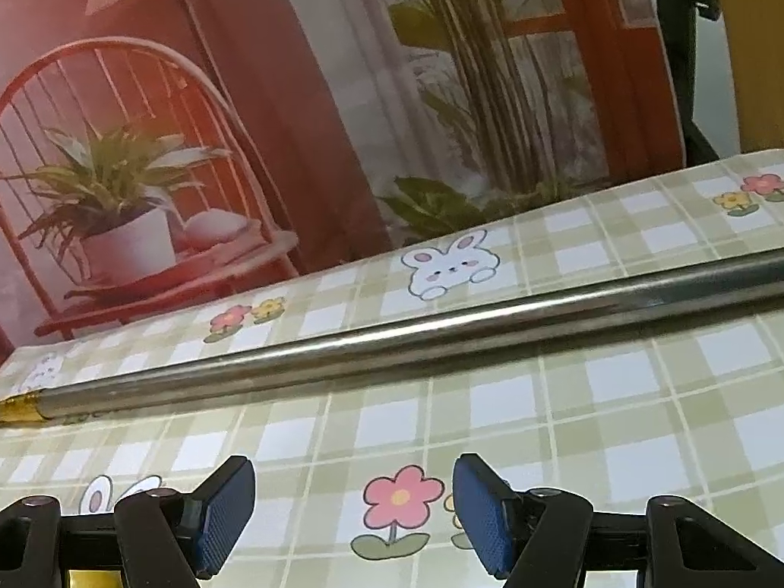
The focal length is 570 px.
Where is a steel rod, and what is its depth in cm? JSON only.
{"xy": [675, 293], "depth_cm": 26.9}
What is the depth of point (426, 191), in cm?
64.6
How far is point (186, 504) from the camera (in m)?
0.101
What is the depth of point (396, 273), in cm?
44.6
